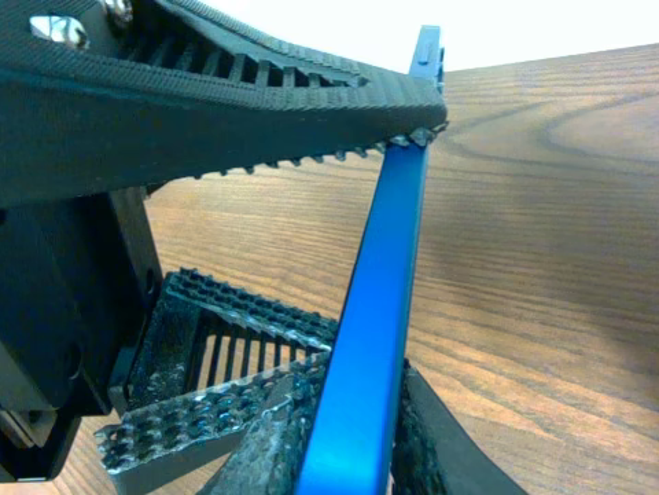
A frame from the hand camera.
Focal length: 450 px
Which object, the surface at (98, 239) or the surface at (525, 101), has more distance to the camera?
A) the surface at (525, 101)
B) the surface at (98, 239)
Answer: A) the surface at (525, 101)
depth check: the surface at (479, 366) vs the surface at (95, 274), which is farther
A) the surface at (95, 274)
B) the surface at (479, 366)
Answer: B) the surface at (479, 366)
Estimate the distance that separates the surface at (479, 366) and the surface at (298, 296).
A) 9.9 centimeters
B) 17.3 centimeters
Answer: B) 17.3 centimeters
